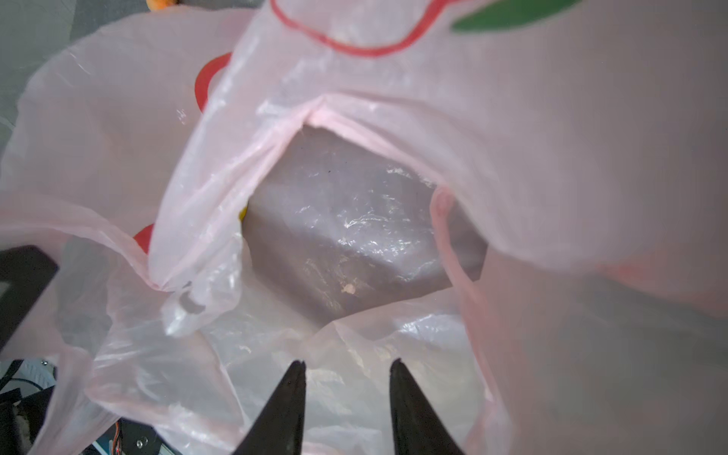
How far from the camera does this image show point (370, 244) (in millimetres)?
210

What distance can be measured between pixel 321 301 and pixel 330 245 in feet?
0.15

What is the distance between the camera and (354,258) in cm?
21.4

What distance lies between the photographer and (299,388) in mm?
78

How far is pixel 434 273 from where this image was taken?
0.19 meters

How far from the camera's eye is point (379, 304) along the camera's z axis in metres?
0.21

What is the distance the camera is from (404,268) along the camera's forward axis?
0.20m

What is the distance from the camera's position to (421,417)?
0.215 feet

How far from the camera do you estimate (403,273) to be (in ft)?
0.66

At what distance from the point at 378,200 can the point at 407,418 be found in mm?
154

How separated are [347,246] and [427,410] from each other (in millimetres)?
153

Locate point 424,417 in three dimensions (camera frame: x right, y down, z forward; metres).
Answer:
(0.020, 0.046, 0.065)

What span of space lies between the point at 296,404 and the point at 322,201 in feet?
0.54

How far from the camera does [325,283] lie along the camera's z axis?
22.3 cm

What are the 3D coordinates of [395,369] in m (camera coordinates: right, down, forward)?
(0.015, 0.043, 0.082)

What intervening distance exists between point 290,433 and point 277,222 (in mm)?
186

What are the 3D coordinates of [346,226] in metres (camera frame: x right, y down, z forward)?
(-0.001, -0.001, 0.216)
